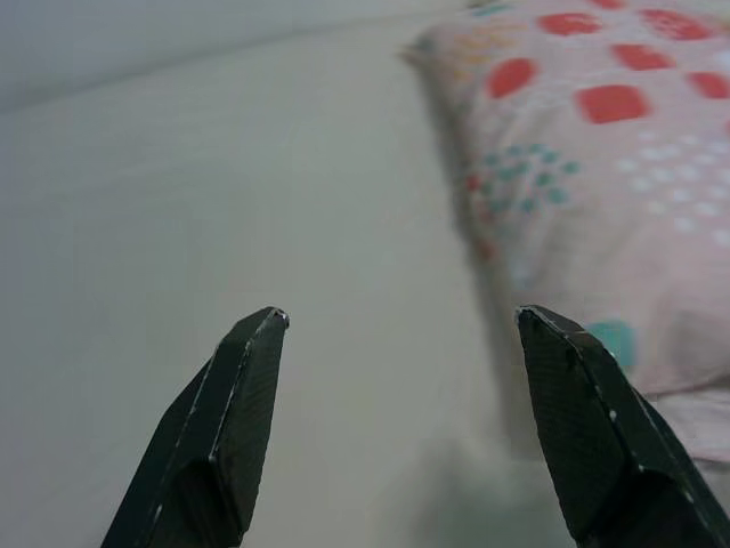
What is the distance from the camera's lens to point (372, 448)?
0.37 metres

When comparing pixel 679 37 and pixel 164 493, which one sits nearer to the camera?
pixel 164 493

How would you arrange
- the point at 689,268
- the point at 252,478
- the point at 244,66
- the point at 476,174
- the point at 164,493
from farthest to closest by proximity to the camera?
the point at 244,66 > the point at 476,174 > the point at 689,268 > the point at 252,478 > the point at 164,493

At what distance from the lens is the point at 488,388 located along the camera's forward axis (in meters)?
0.40

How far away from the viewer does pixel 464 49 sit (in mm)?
567

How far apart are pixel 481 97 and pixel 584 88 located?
0.335 feet

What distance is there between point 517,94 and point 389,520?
409mm

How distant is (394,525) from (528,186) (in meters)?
0.30

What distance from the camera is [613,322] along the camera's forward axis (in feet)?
1.06

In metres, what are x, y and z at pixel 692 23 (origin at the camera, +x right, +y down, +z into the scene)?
(0.366, -0.282, 0.520)

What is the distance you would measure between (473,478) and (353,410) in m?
0.11

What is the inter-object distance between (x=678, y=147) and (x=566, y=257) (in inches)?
5.59

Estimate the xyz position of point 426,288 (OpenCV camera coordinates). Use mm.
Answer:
(57, 15, 457)

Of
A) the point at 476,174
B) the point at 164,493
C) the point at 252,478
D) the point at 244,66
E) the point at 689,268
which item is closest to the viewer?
the point at 164,493

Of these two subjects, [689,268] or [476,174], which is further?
[476,174]

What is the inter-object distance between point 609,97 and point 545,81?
6.4 centimetres

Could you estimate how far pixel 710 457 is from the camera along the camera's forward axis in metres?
0.35

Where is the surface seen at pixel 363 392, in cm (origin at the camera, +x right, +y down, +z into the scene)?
(-0.4, 10.2, 39.6)

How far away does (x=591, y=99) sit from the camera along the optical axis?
432 mm

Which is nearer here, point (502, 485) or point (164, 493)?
point (164, 493)

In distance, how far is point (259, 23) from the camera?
81.5cm

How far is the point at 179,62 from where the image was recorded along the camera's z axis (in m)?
0.82

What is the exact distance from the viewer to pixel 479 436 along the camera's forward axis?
1.225ft
